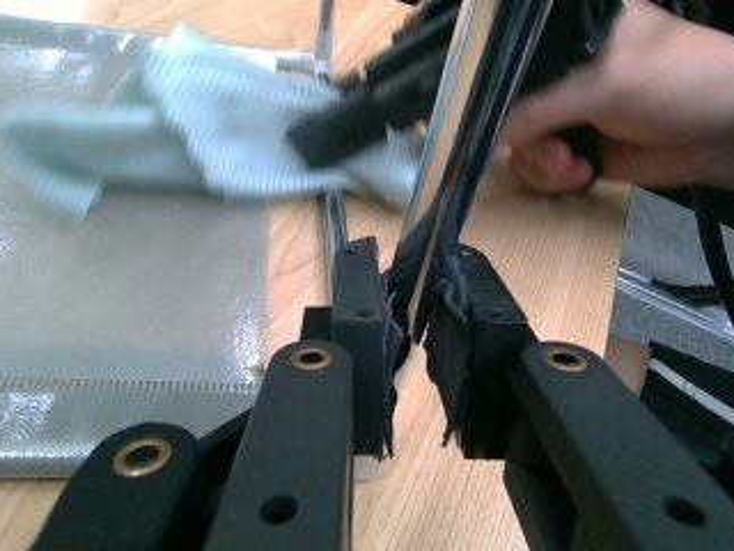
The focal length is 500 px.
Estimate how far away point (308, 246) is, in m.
0.212
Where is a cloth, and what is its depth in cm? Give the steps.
Location: (198, 115)
Edges: (204, 39), (211, 190)
Size in the image = sqrt((211 - 204)^2 + (190 - 39)^2) = 151 px
Physical size: about 6.0 cm
Distance = focal length * physical size / size in the image = 500 * 6.0 / 151 = 19.9 cm
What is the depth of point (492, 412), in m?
0.081
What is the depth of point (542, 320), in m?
0.208
